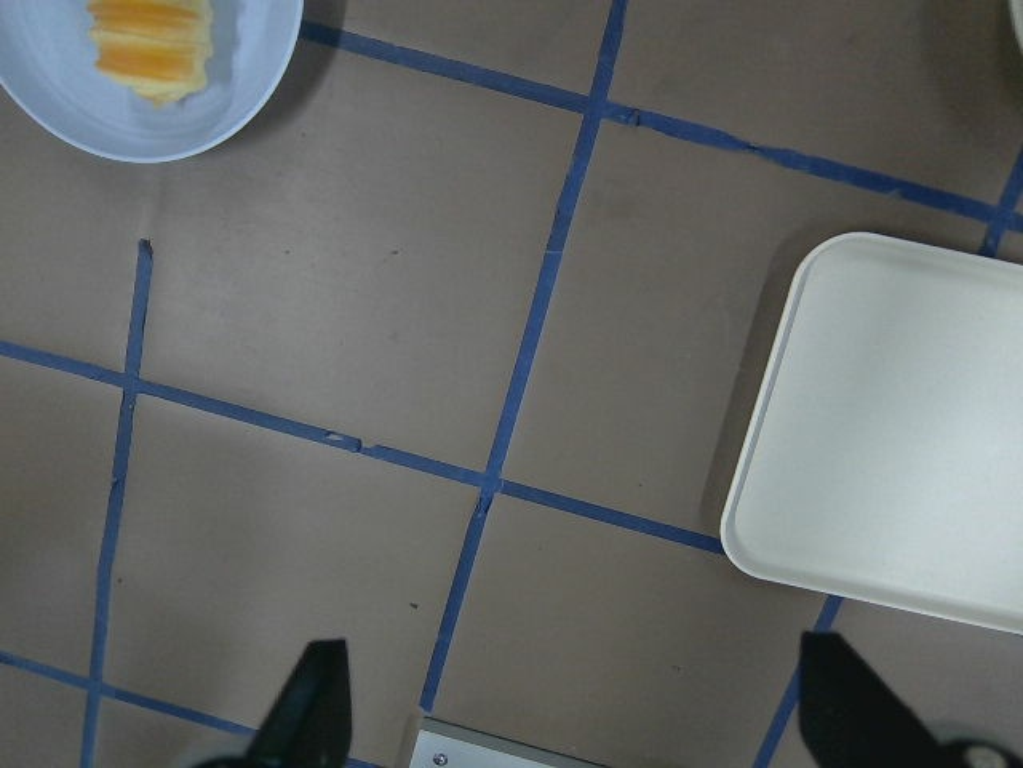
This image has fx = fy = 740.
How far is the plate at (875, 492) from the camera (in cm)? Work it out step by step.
Real size: about 22.1 cm
Opposite edges: (867, 599), (941, 250)
Size in the image = sqrt((941 - 867)^2 + (599 - 250)^2) = 357 px
Distance from the camera = focal length * real size / size in the image = 740 * 22.1 / 357 = 45.8 cm
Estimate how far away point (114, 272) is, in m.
0.470
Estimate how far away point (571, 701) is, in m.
0.520
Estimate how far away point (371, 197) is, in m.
0.443
